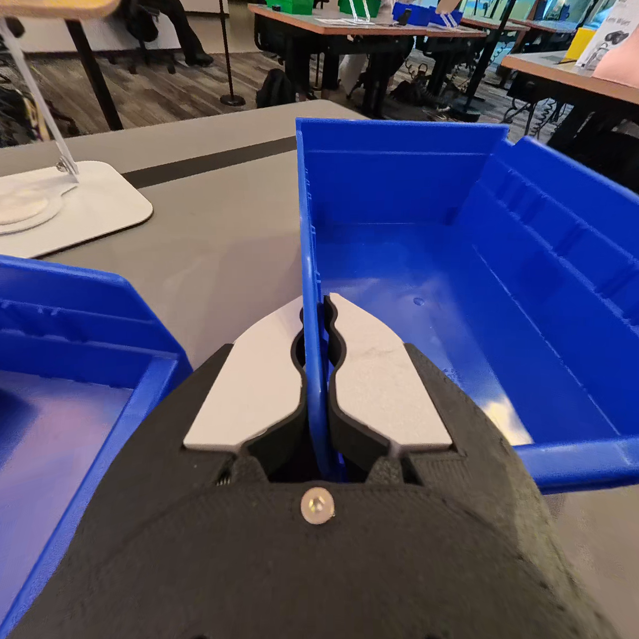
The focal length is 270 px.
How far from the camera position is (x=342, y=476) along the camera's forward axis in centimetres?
10.0

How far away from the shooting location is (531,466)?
0.329 ft

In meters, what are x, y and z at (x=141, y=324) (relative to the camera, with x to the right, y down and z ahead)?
(-0.090, 0.002, 0.135)

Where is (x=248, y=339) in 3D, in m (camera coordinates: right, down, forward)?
(-0.025, 0.007, 0.095)

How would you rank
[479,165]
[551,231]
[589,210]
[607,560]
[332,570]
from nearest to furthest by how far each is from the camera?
[332,570], [607,560], [589,210], [551,231], [479,165]

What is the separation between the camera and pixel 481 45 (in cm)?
296.7

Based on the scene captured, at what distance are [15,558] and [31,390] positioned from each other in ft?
0.31

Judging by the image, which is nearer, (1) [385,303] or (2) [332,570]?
(2) [332,570]

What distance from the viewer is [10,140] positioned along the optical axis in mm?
1621

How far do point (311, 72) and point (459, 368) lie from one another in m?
4.59

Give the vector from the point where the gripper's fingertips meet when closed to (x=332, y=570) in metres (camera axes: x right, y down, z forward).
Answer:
(0.002, 0.049, -0.101)

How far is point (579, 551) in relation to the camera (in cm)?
15.8

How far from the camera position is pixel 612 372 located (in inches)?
6.87

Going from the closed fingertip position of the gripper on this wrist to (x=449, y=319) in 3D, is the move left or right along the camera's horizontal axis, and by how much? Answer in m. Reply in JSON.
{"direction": "right", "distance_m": 0.113}

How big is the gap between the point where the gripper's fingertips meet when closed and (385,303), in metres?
0.12

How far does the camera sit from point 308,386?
89mm

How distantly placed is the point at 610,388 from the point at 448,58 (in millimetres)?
4293

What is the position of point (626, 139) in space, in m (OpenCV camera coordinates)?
(1.569, -0.918, 1.370)

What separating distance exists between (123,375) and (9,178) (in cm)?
33.7

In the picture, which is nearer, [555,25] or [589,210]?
[589,210]

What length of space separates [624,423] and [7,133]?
2.79 meters

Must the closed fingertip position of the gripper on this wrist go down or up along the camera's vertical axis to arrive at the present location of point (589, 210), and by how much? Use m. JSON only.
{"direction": "up", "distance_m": 0.068}

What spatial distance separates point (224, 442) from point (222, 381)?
0.02 metres

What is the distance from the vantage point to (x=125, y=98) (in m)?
2.42

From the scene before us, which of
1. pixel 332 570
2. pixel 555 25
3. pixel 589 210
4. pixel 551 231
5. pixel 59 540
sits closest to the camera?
pixel 332 570

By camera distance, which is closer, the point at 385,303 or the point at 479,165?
the point at 385,303

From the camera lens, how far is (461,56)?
3.00m
